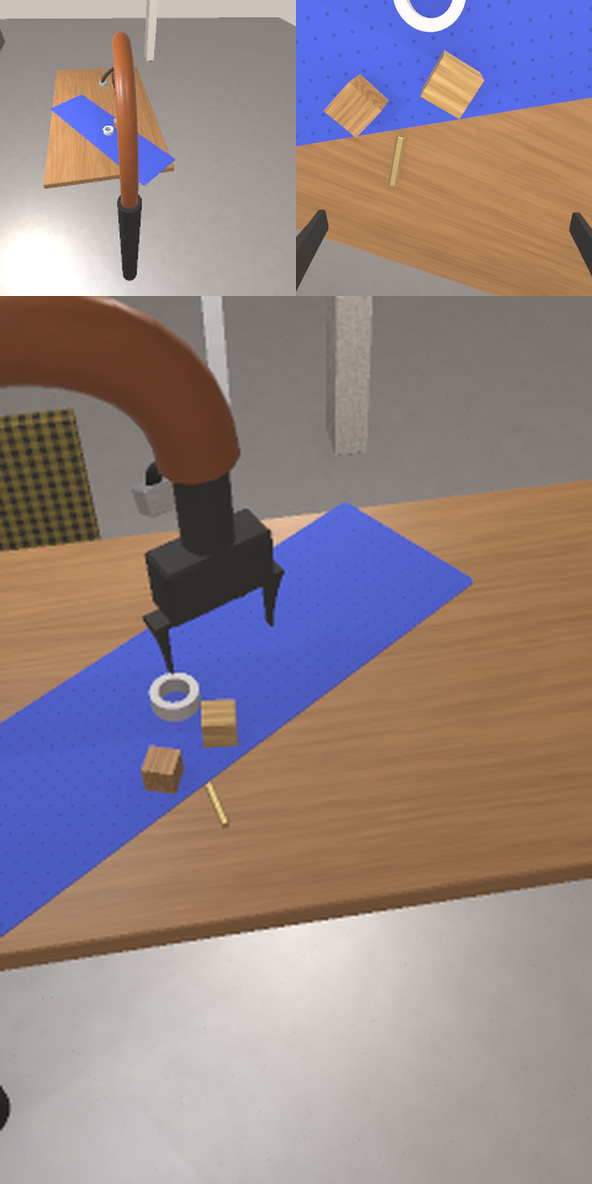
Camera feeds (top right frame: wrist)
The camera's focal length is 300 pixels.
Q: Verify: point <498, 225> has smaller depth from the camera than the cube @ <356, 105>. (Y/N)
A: N
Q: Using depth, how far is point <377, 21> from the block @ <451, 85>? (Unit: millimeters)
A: 76 mm
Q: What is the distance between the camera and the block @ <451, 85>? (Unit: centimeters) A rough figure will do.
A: 21 cm
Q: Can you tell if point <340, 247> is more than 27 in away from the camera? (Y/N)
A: Y
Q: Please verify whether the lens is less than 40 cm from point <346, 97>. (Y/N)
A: Y
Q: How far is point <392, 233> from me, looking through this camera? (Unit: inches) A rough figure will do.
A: 12 in
